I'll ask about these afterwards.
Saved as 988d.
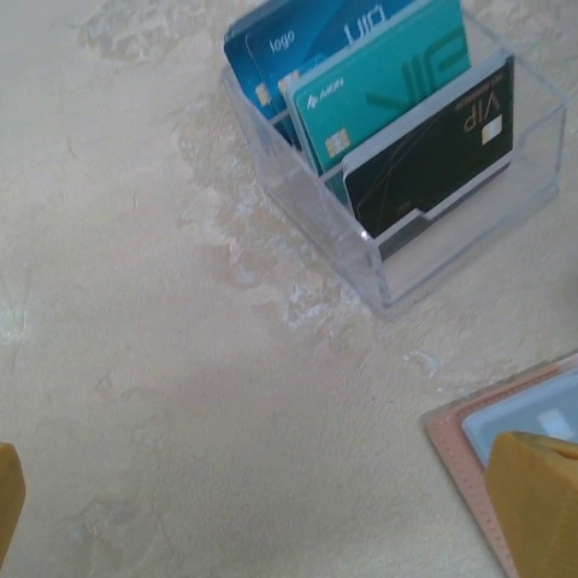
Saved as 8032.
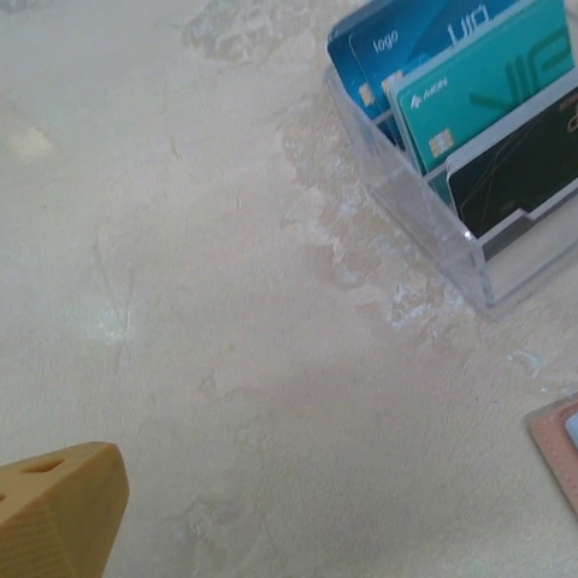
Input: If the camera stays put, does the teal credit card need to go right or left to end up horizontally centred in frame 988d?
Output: left
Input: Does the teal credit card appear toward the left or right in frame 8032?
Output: right
